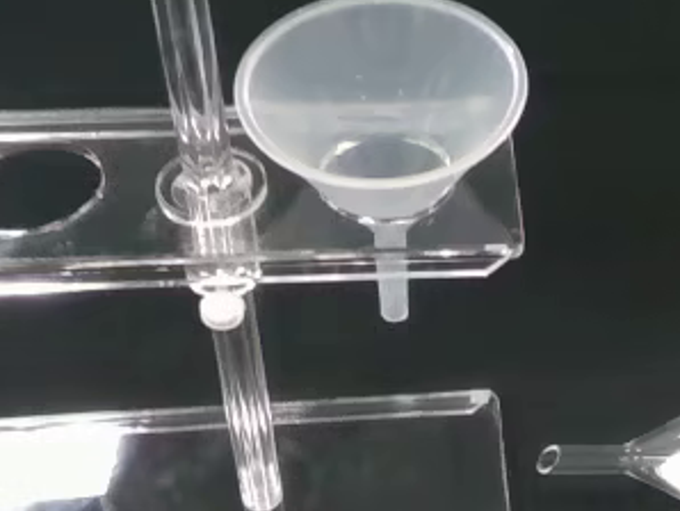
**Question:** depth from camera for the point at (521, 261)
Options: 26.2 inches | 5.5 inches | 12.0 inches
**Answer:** 26.2 inches

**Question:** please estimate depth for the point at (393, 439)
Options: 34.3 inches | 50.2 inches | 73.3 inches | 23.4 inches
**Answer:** 23.4 inches

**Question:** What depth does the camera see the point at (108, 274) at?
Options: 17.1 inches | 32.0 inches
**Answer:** 17.1 inches

